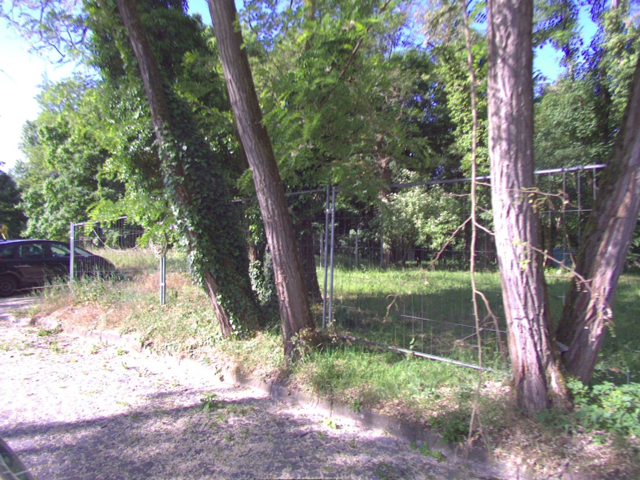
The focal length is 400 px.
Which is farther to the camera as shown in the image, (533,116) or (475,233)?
(475,233)

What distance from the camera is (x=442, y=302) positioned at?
8.45 metres

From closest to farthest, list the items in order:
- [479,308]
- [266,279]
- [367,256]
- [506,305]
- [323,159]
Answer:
[323,159] → [266,279] → [479,308] → [506,305] → [367,256]

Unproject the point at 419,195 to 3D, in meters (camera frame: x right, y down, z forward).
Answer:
(5.24, -2.30, 21.19)

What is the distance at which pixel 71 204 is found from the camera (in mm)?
30725

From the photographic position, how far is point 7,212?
158 ft

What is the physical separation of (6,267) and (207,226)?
1021cm

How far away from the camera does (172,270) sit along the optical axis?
12.2 m

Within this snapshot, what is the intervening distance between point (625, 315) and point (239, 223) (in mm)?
6754

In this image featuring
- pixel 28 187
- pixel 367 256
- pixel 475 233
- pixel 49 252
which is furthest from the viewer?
pixel 367 256

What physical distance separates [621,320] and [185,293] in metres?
8.59

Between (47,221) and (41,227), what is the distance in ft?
6.76

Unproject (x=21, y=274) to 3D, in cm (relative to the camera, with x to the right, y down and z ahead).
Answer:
(-904, 101, 1177)

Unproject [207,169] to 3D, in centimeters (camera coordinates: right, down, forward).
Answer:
(-150, -91, 526)

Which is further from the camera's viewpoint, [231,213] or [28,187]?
[28,187]

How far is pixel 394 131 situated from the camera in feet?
13.2

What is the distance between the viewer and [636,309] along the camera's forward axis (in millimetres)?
7694

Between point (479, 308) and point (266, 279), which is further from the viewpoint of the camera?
point (479, 308)

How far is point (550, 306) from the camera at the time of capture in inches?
310

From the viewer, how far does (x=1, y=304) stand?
9.99 metres

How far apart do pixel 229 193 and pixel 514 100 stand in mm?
3751

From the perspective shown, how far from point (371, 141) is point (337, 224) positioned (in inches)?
42.3

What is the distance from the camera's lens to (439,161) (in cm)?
942
